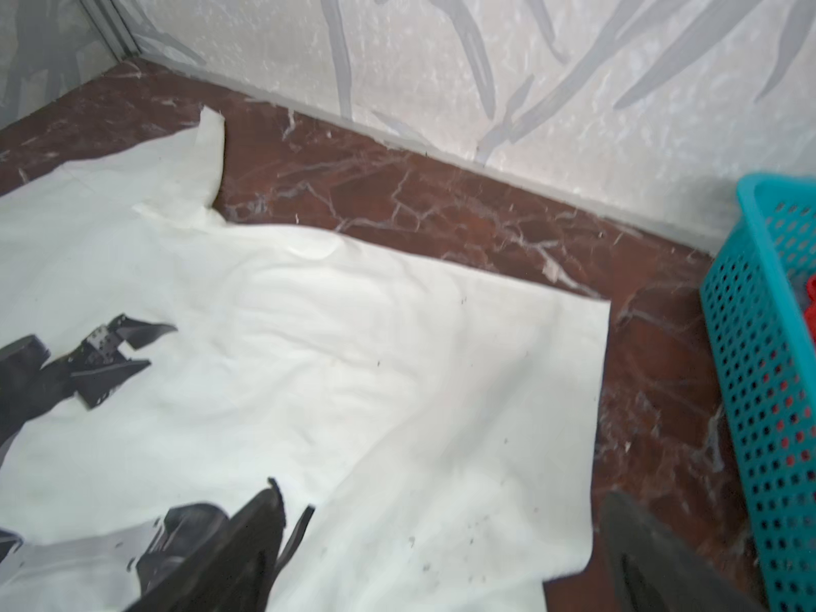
Operator: Along the gripper's pointing direction, would the white cloth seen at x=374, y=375 lie beyond a 30 centimeters advance? Answer yes or no.
Robot: no
Operator: For alignment with the white cloth, is a rightward move of the end effector required? Answer yes or no.
Robot: no
